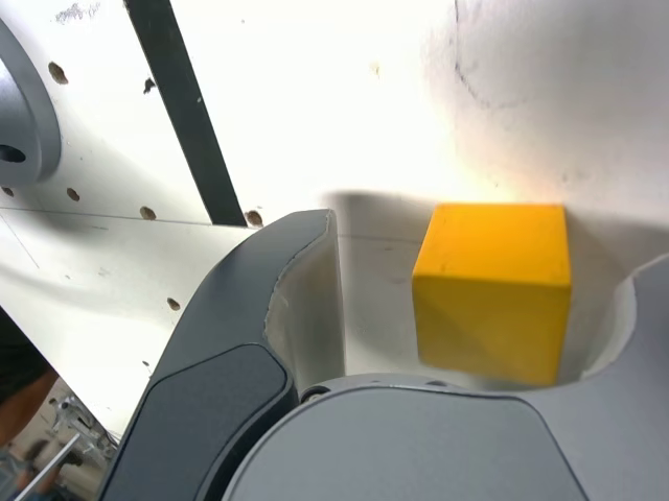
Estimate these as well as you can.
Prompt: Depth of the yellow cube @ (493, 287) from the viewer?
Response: 10.7 cm

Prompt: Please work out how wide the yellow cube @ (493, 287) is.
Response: 3.9 cm

